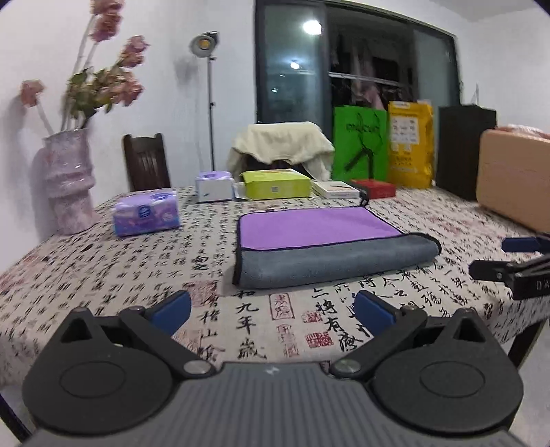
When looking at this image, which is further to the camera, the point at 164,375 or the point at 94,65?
the point at 94,65

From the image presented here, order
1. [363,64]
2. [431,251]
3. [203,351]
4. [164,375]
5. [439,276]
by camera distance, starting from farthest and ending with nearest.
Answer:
1. [363,64]
2. [431,251]
3. [439,276]
4. [203,351]
5. [164,375]

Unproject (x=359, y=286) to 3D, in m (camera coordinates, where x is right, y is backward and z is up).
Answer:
(0.103, -0.292, -0.069)

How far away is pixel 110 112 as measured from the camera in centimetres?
78.1

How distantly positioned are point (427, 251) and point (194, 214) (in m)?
0.488

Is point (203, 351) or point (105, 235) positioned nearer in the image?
point (203, 351)

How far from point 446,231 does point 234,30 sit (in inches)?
91.37

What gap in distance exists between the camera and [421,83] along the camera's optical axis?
7.038 ft

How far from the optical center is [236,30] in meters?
1.766

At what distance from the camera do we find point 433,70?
82.67 inches

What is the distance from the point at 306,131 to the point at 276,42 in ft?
3.825

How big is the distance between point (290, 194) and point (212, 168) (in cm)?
144.2

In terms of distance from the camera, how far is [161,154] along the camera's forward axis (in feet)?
4.221

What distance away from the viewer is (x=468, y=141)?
64.8 cm

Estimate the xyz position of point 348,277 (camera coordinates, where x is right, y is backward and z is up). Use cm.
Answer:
(9.4, -31.0, -6.1)

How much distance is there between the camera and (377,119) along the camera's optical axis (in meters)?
0.768

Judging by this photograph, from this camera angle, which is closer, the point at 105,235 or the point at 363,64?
the point at 105,235

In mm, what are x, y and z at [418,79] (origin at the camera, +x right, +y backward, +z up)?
(1581, -2125, 1626)

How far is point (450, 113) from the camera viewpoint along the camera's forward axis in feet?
2.380

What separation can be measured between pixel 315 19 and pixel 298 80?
0.718m

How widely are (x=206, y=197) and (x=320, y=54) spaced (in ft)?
7.057

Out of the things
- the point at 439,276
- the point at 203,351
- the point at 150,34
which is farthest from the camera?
the point at 150,34

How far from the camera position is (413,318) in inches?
3.20
